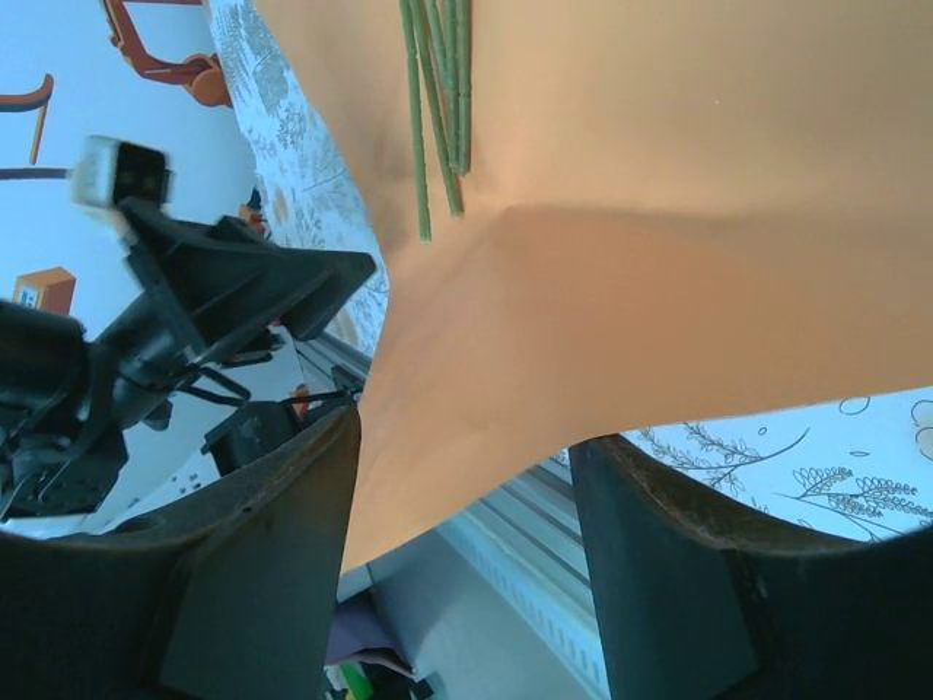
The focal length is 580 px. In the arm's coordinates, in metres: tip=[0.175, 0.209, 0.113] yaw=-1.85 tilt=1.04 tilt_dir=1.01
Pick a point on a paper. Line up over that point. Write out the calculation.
Paper: at (694, 234)
Going straight down, the gripper lands at: (716, 317)
Offset right in the image ≈ -0.016 m
Offset up in the image ≈ 0.023 m
Image right, in the arm's axes = (cos(yaw), sin(yaw)) = (cos(-1.85), sin(-1.85)) = (-0.276, -0.961)
Image up, in the arm's axes = (-sin(yaw), cos(yaw)) = (0.961, -0.276)
Move = offset right × image right + offset up × image up = -0.016 × (-0.276, -0.961) + 0.023 × (0.961, -0.276) = (0.027, 0.009) m
Target = tip + move = (0.175, 0.209) + (0.027, 0.009) = (0.202, 0.218) m
Distance to move = √(0.027² + 0.009²) = 0.028 m
Lined up already (within 0.02 m)? 0.028 ≥ 0.02, so no
